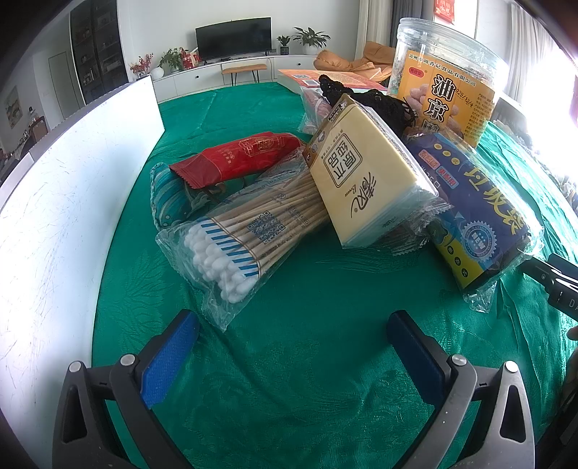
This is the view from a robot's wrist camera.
[request] The surface at (x=409, y=263) — depth? Tell me briefly.
[reply] It's 13.3 centimeters away.
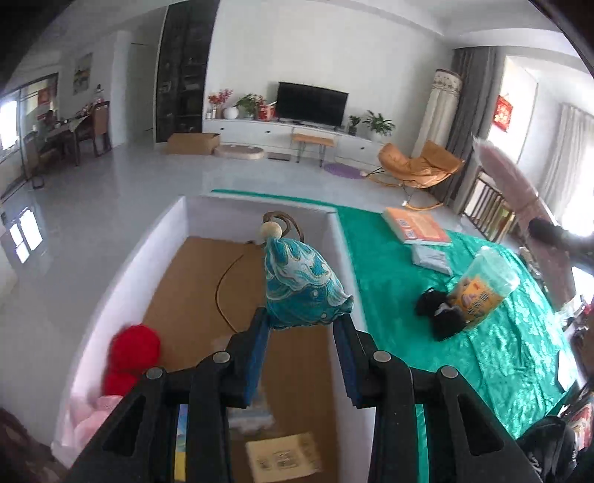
[request] The surface at (x=273, y=336) — depth? Tell me briefly.
[reply] It's 31.9 centimeters away.
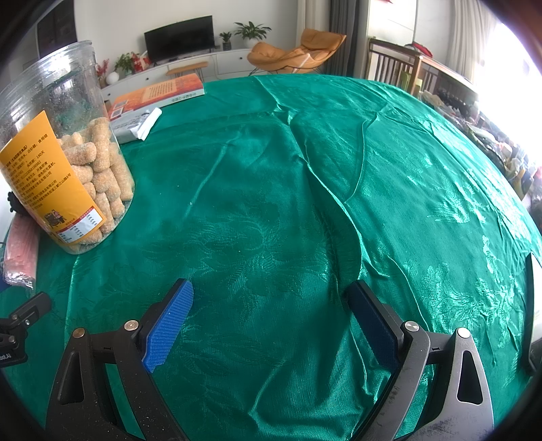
[request] The surface at (x=341, y=302) — depth? Tell me briefly.
[reply] It's 10.8 centimeters away.
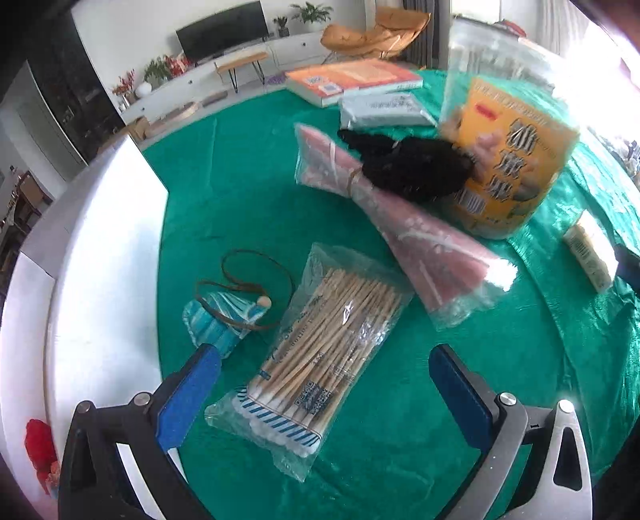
[request] The surface at (x=307, y=204) — depth? Tell me briefly.
[reply] It's 21.4 centimeters away.
